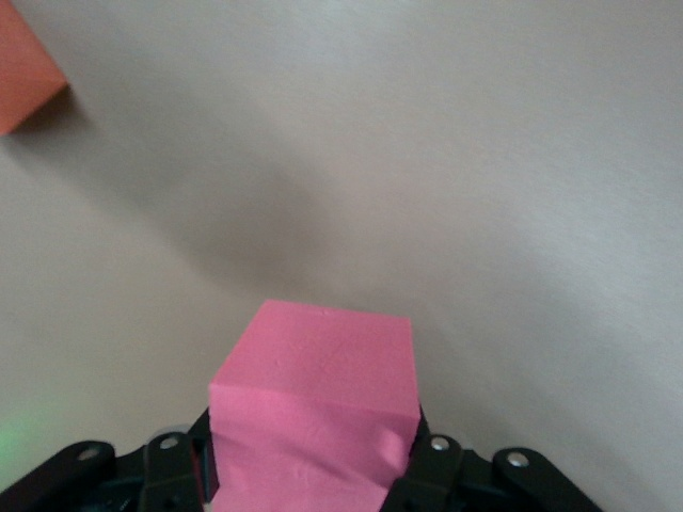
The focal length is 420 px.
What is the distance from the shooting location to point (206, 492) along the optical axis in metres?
0.12

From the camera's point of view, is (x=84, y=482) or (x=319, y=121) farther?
(x=319, y=121)

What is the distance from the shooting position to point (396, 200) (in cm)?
23.7

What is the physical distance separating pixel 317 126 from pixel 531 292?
0.521ft

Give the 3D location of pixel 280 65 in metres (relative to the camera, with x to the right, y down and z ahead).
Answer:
(-0.034, -0.104, 0.219)

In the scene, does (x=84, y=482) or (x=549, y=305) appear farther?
(x=549, y=305)

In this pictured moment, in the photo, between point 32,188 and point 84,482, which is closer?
point 84,482

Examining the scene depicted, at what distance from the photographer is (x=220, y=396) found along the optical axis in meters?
0.12

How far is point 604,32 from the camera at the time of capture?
19.7 centimetres

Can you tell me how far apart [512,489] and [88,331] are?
30.1cm

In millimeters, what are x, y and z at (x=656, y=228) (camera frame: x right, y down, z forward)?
(171, -18, 225)

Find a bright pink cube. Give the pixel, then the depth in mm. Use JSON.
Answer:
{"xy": [314, 405], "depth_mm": 114}

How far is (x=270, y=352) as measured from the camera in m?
0.13

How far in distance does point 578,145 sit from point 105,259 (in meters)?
0.29

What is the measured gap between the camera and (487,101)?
0.21 meters

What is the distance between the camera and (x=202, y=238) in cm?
25.9

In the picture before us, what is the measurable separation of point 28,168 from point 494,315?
1.003ft

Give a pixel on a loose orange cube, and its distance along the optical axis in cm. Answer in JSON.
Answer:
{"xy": [27, 64], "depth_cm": 21.5}

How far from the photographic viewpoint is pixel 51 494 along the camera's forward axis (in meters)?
0.09
